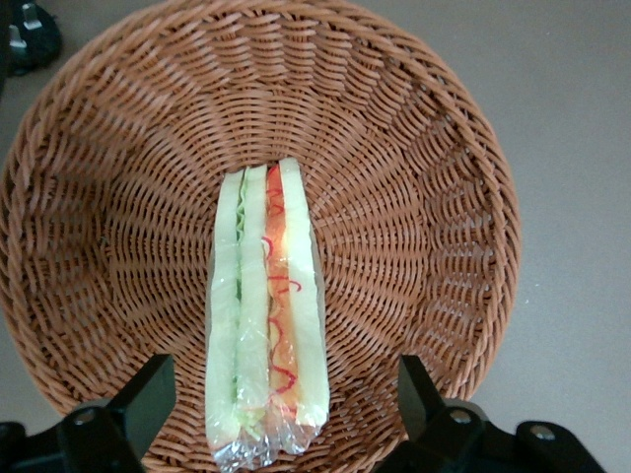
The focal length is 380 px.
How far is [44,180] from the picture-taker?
0.701 feet

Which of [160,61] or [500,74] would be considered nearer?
[160,61]

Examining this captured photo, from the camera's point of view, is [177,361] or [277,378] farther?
[177,361]

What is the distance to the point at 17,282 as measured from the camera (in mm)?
211

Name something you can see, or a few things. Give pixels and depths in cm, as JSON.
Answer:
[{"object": "sandwich", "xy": [263, 314], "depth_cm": 17.0}, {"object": "basket", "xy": [425, 197], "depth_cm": 25.4}]

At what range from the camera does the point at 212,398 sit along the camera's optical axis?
15.3 cm

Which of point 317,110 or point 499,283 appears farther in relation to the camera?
point 317,110

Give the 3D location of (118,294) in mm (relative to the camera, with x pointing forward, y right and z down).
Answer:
(252, -132, 35)

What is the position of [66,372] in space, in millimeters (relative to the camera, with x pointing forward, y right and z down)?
(223, -148, 77)

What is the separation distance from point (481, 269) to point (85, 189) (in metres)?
0.245

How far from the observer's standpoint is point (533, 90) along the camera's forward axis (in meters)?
0.266

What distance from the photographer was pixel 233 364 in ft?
0.518

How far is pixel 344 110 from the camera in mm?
246

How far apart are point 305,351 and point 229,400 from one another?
36 mm

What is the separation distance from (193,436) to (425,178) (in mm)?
222

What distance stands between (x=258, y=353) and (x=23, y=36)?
0.232m

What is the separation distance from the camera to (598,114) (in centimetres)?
27.0

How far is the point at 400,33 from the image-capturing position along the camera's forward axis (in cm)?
20.2
